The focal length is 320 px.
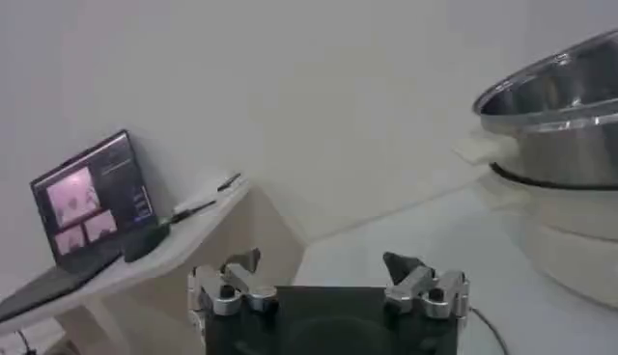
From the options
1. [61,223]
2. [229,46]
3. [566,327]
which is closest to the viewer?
[566,327]

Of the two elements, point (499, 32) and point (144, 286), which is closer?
point (499, 32)

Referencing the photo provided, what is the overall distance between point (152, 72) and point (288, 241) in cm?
52.3

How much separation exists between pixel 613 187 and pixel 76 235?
1.07m

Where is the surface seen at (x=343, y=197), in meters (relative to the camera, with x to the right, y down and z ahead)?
(0.086, 0.046, 0.752)

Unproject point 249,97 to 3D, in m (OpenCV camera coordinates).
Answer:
(-0.130, -0.181, 0.721)

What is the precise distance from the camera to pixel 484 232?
0.52m

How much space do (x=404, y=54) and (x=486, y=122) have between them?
1.134 feet

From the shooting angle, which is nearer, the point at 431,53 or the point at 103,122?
the point at 431,53

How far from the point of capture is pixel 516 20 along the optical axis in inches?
22.83

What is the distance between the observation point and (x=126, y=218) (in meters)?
0.80

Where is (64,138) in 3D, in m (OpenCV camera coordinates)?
(-0.650, -0.106, 0.846)

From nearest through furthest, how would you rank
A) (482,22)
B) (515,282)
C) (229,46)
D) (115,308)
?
1. (515,282)
2. (482,22)
3. (229,46)
4. (115,308)

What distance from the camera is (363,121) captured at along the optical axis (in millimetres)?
690

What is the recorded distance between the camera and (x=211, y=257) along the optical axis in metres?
0.86

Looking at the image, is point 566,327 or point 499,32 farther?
point 499,32

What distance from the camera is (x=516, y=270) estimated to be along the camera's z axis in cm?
42.1

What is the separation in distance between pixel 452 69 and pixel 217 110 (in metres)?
0.51

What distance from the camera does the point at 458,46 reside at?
2.006 ft

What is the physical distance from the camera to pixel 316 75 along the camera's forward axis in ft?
2.23

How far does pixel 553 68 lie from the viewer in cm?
43.4

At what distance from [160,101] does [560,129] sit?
768mm

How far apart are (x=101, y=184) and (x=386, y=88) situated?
74.6 cm
